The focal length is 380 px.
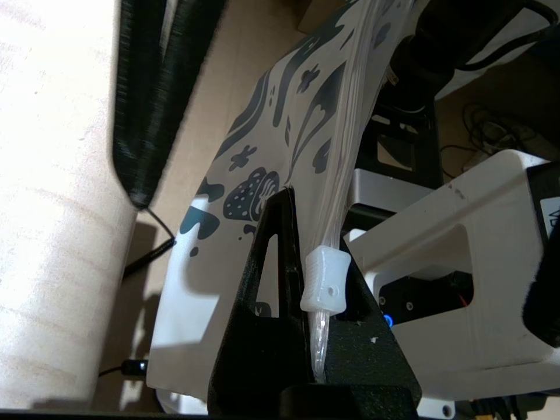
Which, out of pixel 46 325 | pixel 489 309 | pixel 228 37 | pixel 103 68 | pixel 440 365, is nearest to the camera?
pixel 46 325

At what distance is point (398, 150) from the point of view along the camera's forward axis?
547mm

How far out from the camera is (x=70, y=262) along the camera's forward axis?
0.588 ft

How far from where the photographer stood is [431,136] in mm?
578

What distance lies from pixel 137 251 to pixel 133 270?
0.054 m

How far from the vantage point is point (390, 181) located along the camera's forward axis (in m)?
0.510

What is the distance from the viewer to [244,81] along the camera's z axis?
1304 millimetres

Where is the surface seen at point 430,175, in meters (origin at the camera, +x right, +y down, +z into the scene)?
(0.211, -0.048, 0.546)

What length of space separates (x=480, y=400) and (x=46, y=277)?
0.441 metres

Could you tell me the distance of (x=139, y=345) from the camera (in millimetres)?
855

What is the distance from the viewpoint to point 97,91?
0.209 metres

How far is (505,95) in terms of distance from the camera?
1664 millimetres

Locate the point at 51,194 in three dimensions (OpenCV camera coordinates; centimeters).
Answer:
(-11.3, -0.8, 18.2)

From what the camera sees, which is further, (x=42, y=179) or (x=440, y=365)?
(x=440, y=365)

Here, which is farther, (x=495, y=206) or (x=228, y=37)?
(x=228, y=37)

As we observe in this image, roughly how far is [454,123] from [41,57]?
5.282 ft

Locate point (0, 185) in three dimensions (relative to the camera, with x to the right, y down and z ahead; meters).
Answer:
(-0.133, -0.012, 0.173)

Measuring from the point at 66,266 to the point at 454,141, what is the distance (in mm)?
1587

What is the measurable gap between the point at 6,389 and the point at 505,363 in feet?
0.929

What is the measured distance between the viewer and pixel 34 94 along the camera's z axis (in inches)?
7.68

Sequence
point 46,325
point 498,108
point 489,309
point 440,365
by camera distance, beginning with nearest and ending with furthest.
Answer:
point 46,325 → point 489,309 → point 440,365 → point 498,108

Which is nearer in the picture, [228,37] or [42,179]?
[42,179]
